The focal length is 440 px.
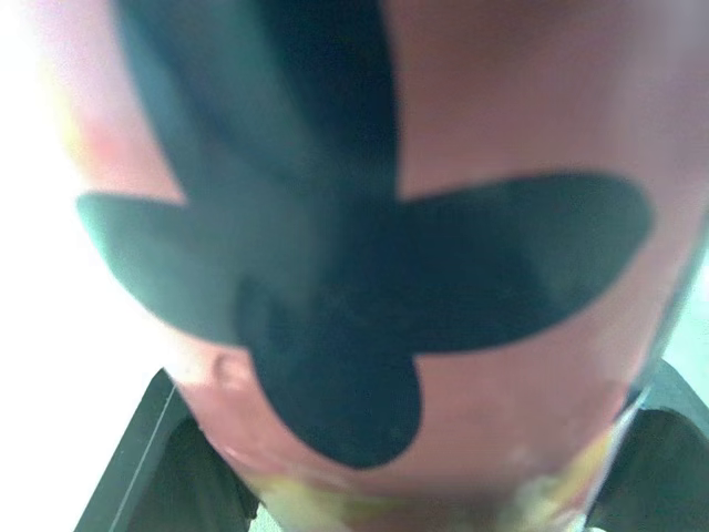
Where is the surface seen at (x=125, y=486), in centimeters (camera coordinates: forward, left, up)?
(6.1, 3.3, -3.2)

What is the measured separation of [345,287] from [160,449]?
0.04 m

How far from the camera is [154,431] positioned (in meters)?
0.07

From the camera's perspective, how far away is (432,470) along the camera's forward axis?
3.08 inches

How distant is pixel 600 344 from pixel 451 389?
2.6cm

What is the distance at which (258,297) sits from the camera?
6.7 centimetres

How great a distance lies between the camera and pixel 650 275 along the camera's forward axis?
0.07 metres

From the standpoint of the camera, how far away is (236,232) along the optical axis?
0.06 meters

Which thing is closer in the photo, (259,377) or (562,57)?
(562,57)

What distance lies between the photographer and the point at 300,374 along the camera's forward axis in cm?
7.2

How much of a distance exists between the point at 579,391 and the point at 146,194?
0.251ft

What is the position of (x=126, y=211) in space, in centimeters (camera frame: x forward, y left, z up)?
(6.7, 3.5, 0.8)

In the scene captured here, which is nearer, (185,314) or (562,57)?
(562,57)

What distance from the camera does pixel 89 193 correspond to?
0.07 meters

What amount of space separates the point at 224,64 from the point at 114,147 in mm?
22

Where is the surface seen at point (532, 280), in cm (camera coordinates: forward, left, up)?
(6.2, -2.5, -0.2)

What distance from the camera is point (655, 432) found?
7.0 centimetres

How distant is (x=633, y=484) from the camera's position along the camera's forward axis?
7.0cm

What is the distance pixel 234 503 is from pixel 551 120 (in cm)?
7.8
